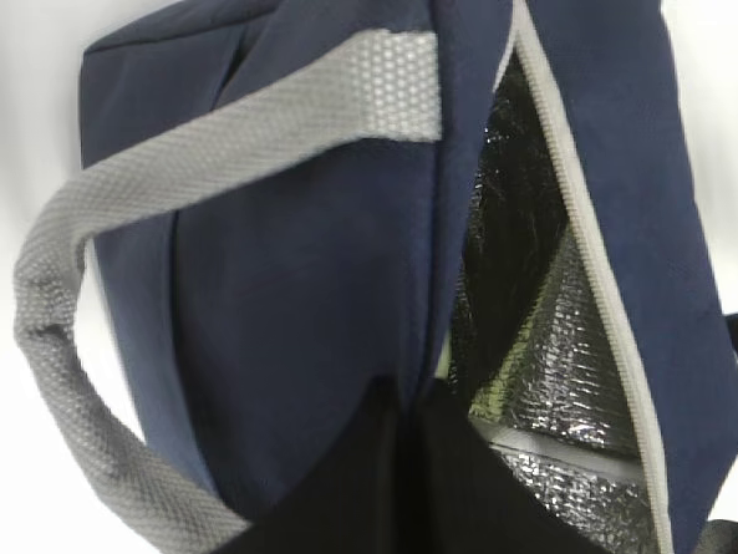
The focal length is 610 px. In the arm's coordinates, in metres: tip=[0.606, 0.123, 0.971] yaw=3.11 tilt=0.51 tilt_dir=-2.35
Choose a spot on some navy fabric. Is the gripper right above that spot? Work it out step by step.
Navy fabric: pixel (300, 311)
Where the gripper would land: (264, 341)
Error right in the image ≈ -0.018 m, after correcting for the viewing angle (in raw pixels, the point is right of the landing spot)
Error up in the image ≈ 0.023 m
Image right, in the arm's axes = (cos(yaw), sin(yaw)) = (cos(3.11), sin(3.11)) = (-1.000, 0.032)
Image up, in the arm's axes = (-sin(yaw), cos(yaw)) = (-0.032, -1.000)
Move = error right · image right + error up · image up = -0.018 · (-1.000, 0.032) + 0.023 · (-0.032, -1.000) = (0.017, -0.024) m
Target = tip + move = (0.606, 0.123) + (0.017, -0.024) = (0.623, 0.099) m
Length of the move = √(0.017² + (-0.024)²) = 0.029 m
Lined up (within 0.02 m)? 0.029 ≥ 0.02, so no
